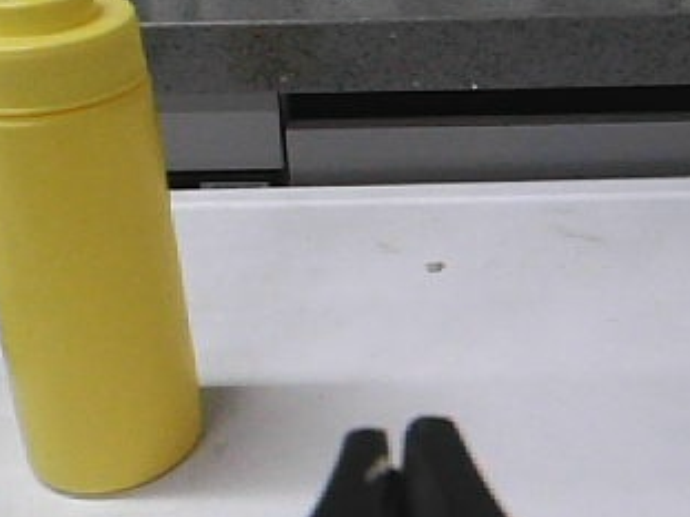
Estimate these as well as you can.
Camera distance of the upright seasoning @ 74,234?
33.7cm
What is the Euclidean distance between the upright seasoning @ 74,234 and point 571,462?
18.9cm
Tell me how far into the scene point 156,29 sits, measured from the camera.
56.0cm
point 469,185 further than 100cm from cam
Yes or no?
no
